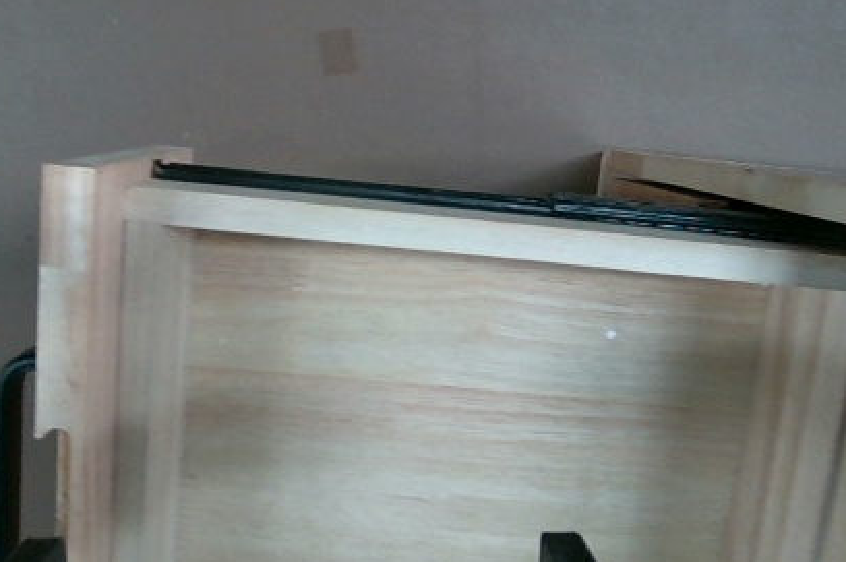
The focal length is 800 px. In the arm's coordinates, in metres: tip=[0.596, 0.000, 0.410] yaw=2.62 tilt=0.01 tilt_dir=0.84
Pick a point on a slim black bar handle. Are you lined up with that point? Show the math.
Slim black bar handle: pixel (5, 449)
Where the gripper would land: (329, 291)
Gap right in the image ≈ -0.127 m
Gap up in the image ≈ -0.050 m
Image right, in the arm's axes = (cos(yaw), sin(yaw)) = (cos(2.62), sin(2.62)) = (-0.867, 0.498)
Image up, in the arm's axes = (-sin(yaw), cos(yaw)) = (-0.498, -0.867)
Move = gap right × image right + gap up × image up = -0.127 × (-0.867, 0.498) + (-0.050) × (-0.498, -0.867) = (0.135, -0.020) m
New position = tip + move = (0.596, 0.000) + (0.135, -0.020) = (0.731, -0.020) m
Length of the move = √(0.135² + (-0.020)²) = 0.136 m
Lined up (within 0.02 m)? 0.136 ≥ 0.02, so no
